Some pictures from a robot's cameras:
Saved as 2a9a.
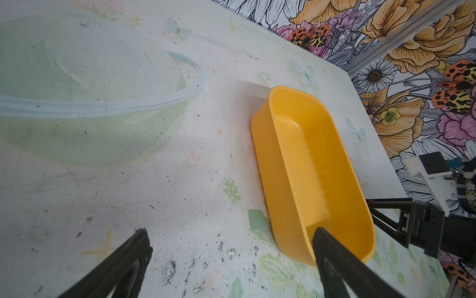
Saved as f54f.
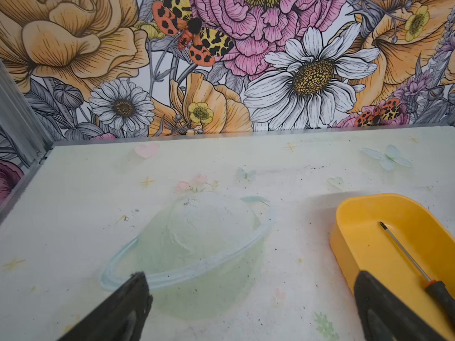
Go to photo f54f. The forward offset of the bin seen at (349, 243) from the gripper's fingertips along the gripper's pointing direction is 5.8 in.
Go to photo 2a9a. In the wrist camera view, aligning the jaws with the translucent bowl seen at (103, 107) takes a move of 5.7 in left and 1.6 in up.
